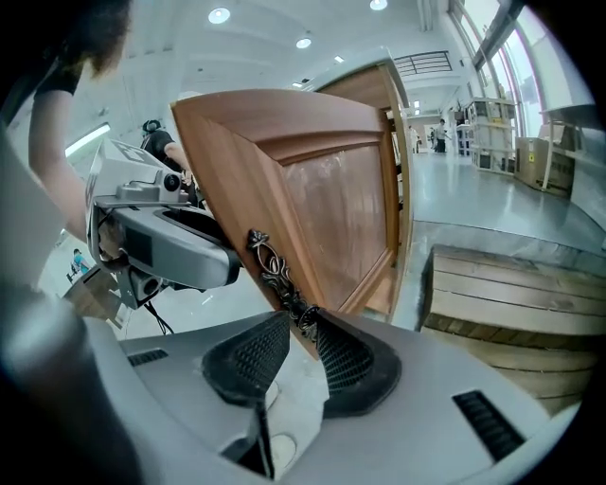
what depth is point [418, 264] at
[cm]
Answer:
Approximately 61.8 cm.
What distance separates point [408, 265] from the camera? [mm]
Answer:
Approximately 666 mm.
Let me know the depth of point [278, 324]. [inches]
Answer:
Approximately 3.5 in.
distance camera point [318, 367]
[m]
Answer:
Approximately 0.475 m.
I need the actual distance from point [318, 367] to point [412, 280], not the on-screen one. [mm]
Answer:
Approximately 614 mm.
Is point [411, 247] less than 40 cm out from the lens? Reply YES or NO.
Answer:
NO.
